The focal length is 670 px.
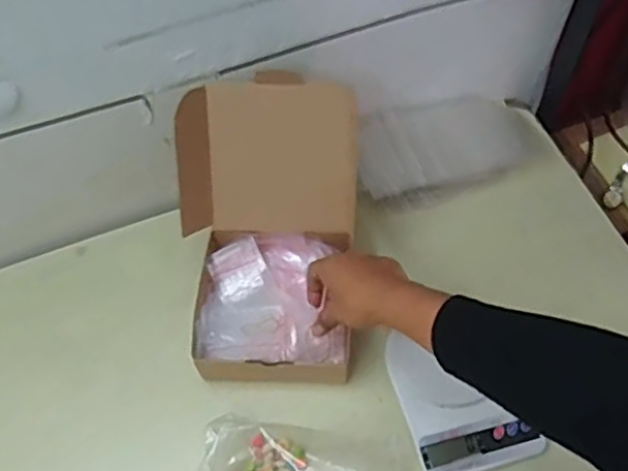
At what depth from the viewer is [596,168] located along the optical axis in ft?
3.139

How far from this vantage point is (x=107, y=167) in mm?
763

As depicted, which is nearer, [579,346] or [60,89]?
[579,346]

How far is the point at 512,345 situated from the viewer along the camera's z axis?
492mm

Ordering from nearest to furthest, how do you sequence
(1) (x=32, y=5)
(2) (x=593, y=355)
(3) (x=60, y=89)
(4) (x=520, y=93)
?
(2) (x=593, y=355), (1) (x=32, y=5), (3) (x=60, y=89), (4) (x=520, y=93)

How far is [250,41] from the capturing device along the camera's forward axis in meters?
0.683

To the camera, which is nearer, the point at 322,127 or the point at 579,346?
the point at 579,346

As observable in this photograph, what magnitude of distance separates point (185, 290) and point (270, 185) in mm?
168

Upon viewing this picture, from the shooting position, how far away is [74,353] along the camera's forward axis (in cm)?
75.2

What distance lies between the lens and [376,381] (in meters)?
0.703

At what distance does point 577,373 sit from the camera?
0.455 meters

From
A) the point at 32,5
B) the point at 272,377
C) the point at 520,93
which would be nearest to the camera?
the point at 32,5

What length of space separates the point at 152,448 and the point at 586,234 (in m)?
0.547

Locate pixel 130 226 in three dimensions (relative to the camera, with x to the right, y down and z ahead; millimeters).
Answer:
(-222, -8, 816)

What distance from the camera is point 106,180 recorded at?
0.768 m

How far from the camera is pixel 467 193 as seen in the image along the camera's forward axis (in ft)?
2.650

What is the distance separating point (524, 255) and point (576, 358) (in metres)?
0.332

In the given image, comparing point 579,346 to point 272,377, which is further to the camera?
point 272,377

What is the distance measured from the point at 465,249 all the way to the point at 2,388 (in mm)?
545

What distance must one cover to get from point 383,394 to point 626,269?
1.048 feet

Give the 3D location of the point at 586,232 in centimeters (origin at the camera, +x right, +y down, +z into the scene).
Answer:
(31.9, -0.1, 78.8)

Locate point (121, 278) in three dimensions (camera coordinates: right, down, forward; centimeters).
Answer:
(-22.8, 5.2, 79.1)

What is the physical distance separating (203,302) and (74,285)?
16.8 cm
